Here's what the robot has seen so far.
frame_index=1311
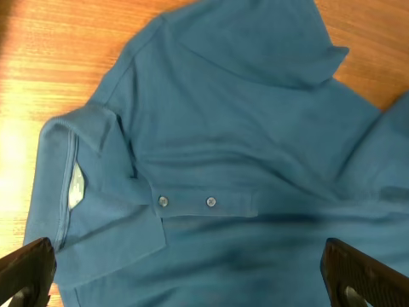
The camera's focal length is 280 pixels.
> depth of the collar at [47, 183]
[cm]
28.5 cm, roughly.
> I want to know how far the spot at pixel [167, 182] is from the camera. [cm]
Its depth is about 32.7 cm.
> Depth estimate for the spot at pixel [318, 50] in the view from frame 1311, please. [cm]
Maybe 39.4 cm.
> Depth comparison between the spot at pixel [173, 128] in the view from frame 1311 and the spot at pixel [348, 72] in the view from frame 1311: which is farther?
Farther: the spot at pixel [348, 72] in the view from frame 1311
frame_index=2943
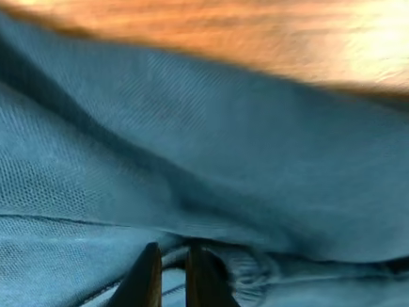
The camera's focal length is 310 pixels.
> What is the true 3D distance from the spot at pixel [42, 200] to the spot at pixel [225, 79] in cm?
Looks like 9.0 cm.
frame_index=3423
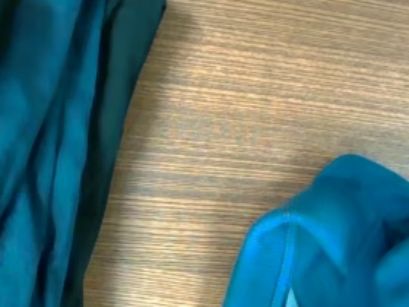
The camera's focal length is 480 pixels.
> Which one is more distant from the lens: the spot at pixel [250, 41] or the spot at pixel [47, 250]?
The spot at pixel [250, 41], I'd say.
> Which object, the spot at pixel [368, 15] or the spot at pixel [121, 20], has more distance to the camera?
It's the spot at pixel [368, 15].
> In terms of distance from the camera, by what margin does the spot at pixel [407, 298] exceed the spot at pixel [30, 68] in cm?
The gap is 6.4 cm.
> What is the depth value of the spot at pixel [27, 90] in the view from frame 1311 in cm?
Roughly 28.2 cm from the viewpoint.
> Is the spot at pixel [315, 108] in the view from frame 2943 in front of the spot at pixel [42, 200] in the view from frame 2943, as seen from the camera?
no
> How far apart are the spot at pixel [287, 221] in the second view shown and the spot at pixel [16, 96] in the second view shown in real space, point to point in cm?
The distance is about 14.1 cm.
